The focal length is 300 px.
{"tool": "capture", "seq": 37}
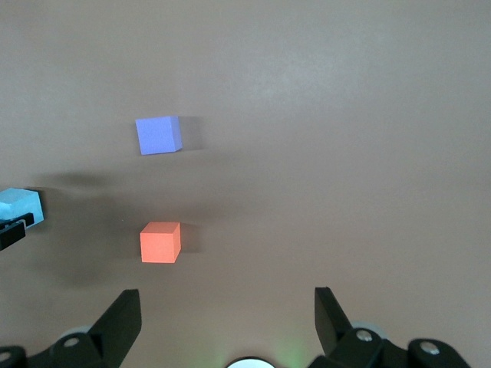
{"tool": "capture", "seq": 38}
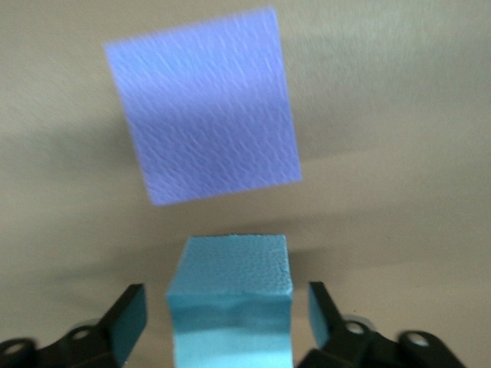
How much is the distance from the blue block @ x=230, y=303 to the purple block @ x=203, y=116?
10.0cm
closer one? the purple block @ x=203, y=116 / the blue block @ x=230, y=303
The blue block
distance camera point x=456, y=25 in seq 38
14.6cm
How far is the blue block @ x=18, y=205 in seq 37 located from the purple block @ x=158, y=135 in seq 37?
28.9cm
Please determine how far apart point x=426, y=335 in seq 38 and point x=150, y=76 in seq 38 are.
16.9cm
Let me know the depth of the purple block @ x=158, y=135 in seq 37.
50.2cm
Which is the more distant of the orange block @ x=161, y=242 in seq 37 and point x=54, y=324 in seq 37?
Point x=54, y=324 in seq 37
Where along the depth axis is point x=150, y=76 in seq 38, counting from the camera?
16.0cm
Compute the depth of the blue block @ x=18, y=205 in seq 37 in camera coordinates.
52.9cm
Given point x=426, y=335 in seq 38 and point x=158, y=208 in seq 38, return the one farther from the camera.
Point x=158, y=208 in seq 38
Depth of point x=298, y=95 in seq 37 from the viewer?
54.3cm
